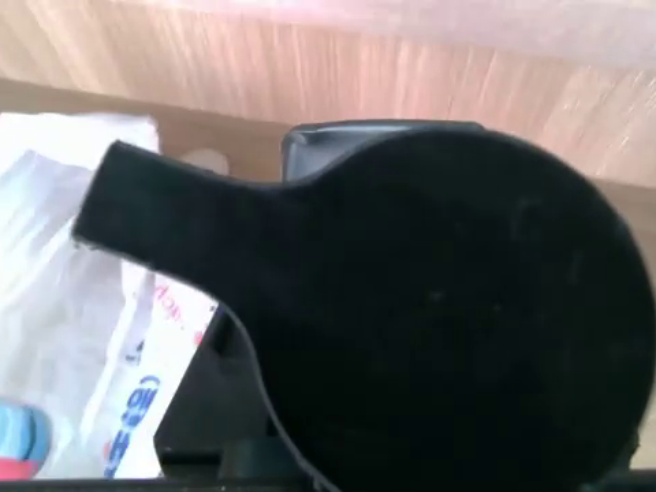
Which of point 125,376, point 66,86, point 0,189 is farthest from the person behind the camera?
point 66,86

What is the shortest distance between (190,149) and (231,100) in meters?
0.067

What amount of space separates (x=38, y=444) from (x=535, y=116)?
447mm

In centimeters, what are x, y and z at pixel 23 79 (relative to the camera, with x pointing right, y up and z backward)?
(-35.4, 19.4, -51.6)

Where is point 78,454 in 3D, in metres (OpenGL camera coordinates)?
(-0.177, -0.149, -0.316)

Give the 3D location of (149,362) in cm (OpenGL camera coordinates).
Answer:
(-13.8, -9.1, -34.7)

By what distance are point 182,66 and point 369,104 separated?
0.190 meters

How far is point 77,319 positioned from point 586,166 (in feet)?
1.533

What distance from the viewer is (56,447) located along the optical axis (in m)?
0.313

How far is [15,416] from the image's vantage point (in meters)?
0.260

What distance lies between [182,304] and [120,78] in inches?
10.86

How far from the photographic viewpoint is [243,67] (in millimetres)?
426

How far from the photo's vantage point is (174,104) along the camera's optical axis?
19.32 inches

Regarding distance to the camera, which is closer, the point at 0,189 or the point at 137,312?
the point at 0,189

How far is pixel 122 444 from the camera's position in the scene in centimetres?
31.5

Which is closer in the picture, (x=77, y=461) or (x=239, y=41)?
(x=77, y=461)

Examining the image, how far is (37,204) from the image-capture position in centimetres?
30.2

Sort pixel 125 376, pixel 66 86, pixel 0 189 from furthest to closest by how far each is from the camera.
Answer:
1. pixel 66 86
2. pixel 125 376
3. pixel 0 189

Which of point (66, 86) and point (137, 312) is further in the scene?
point (66, 86)

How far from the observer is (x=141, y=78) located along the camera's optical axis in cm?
46.8

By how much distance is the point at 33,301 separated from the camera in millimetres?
352

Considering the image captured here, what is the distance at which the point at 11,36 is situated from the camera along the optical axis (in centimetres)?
46.5

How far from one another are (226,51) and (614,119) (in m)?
0.343
